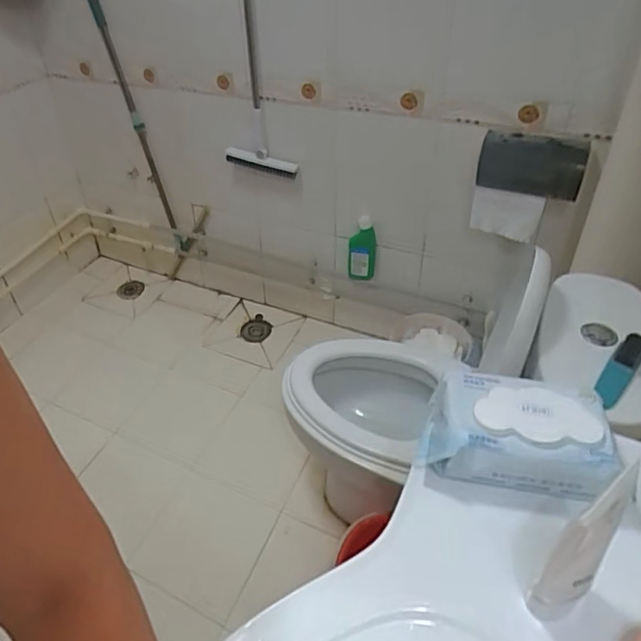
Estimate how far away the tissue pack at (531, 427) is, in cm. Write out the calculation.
Opposite edges: (423, 431), (622, 465)
Actual size ~ 21.6 cm
Size in the image = sqrt((622 - 423)**2 + (465 - 431)**2) = 202 px
Focal length ~ 520 px
Distance = focal length * actual size / size in the image = 520 * 21.6 / 202 = 55.6 cm
